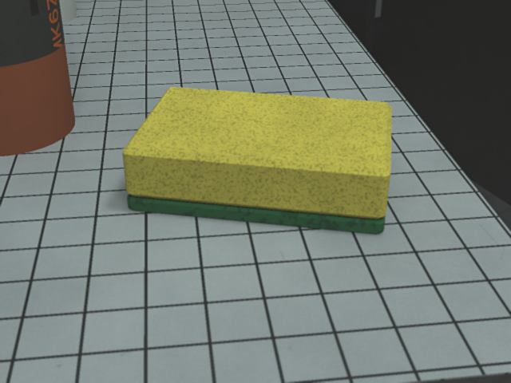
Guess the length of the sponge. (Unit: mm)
Around 95 millimetres, longest side.
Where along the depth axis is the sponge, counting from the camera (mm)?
Somewhere near 250 millimetres.
